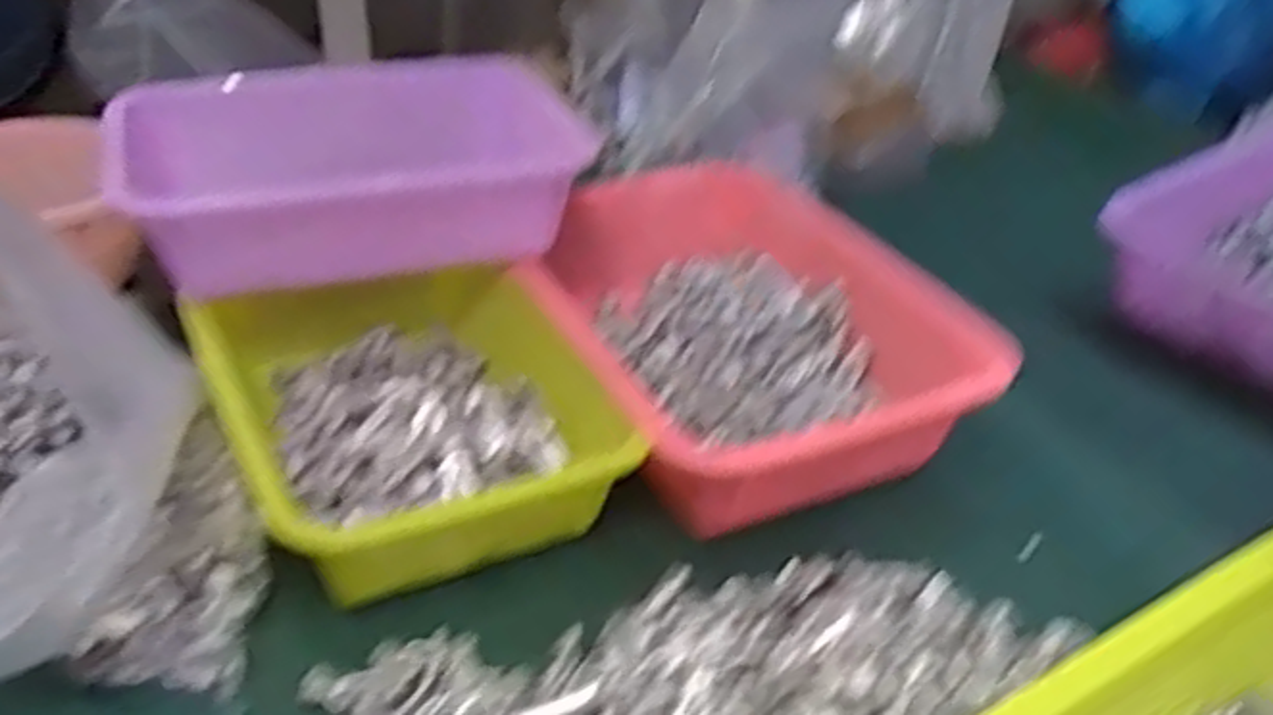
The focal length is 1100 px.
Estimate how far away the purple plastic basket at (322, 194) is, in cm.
66.5
